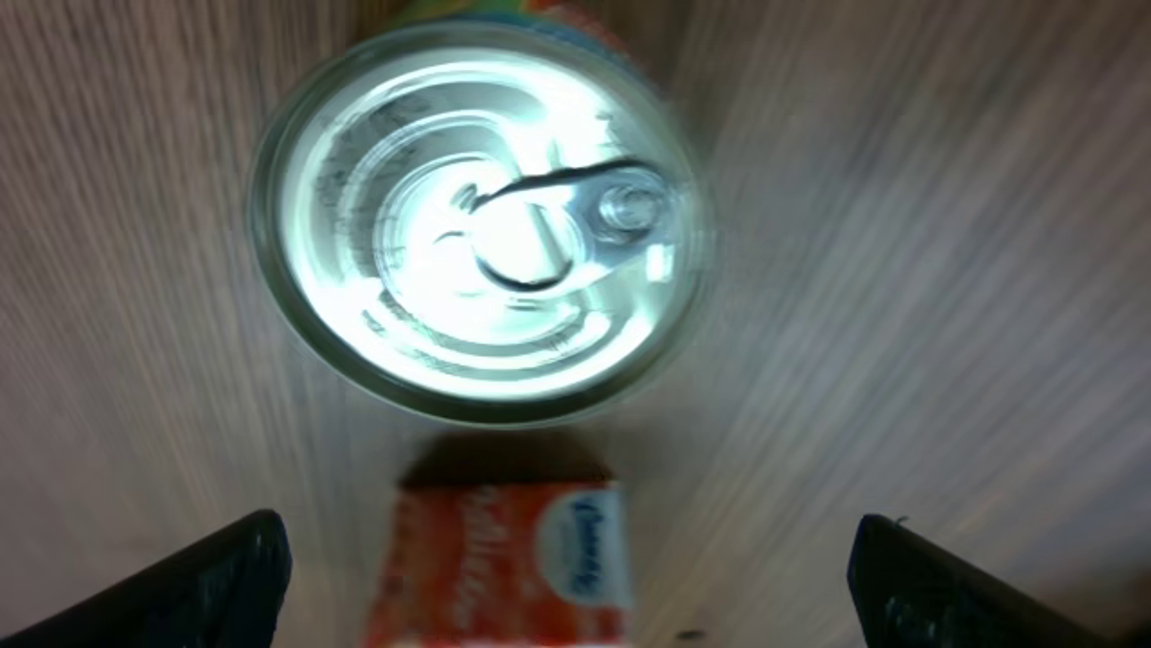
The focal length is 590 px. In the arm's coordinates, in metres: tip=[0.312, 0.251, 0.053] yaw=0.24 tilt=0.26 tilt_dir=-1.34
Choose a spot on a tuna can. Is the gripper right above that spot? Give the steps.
Tuna can: at (481, 209)
Where the gripper would land: (570, 393)
Error right in the picture ≈ -0.015 m
Error up in the picture ≈ 0.042 m
Picture right, in the arm's axes = (cos(yaw), sin(yaw)) = (cos(0.24), sin(0.24)) = (0.971, 0.238)
Picture up, in the arm's axes = (-sin(yaw), cos(yaw)) = (-0.238, 0.971)
Move = error right · picture right + error up · picture up = -0.015 · (0.971, 0.238) + 0.042 · (-0.238, 0.971) = (-0.025, 0.037) m
New position = tip + move = (0.312, 0.251) + (-0.025, 0.037) = (0.287, 0.288) m
Distance to move = √((-0.025)² + 0.037²) = 0.045 m
Lined up (within 0.02 m)? 0.045 ≥ 0.02, so no
